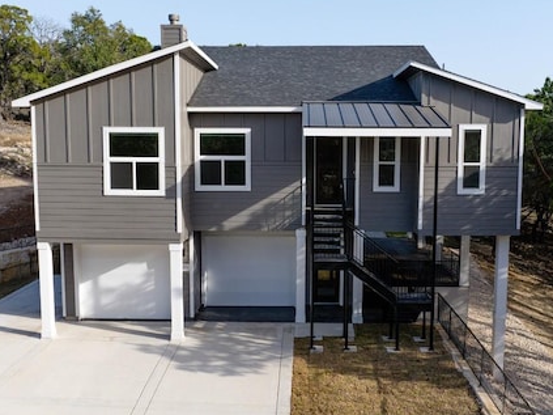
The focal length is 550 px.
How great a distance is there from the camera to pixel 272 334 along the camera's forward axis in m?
12.6

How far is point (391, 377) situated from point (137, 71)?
8159mm

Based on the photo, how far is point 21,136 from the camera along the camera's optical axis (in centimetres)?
3102

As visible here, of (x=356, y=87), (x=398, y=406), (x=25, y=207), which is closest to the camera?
(x=398, y=406)

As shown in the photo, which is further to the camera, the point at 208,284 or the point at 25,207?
the point at 25,207

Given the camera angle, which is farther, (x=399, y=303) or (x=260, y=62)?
(x=260, y=62)

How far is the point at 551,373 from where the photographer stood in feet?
45.2

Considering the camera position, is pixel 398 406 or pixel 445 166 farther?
pixel 445 166

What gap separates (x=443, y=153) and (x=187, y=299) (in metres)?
7.09

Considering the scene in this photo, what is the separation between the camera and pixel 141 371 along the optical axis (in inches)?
418

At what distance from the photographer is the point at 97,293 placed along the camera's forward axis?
45.3ft

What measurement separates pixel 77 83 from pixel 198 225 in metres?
4.11

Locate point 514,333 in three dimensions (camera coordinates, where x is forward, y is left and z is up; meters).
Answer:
(16.14, -7.13, -3.76)

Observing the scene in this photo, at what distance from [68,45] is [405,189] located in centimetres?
3352

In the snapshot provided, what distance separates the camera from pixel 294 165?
12903mm

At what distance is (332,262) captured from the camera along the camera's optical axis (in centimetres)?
1224

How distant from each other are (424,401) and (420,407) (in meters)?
0.27

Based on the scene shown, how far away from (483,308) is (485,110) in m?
8.06

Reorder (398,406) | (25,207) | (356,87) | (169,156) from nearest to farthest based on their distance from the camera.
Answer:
(398,406) < (169,156) < (356,87) < (25,207)

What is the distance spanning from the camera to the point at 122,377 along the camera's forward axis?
1034cm

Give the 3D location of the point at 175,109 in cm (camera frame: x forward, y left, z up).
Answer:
(1170, 213, 208)

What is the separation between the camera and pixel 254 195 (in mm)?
13008

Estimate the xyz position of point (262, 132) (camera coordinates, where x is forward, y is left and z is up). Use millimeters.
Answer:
(12893, 333, 1752)
